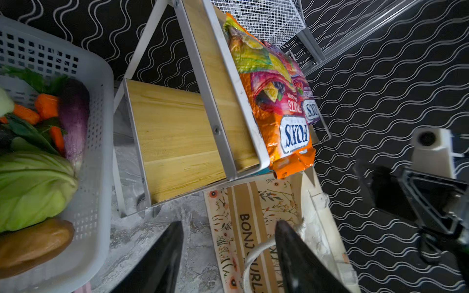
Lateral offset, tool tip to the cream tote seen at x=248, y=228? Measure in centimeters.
That's 5 centimetres right.
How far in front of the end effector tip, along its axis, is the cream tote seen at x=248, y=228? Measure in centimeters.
Still 20 centimetres.
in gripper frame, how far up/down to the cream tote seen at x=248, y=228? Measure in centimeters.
Move 28 centimetres down.
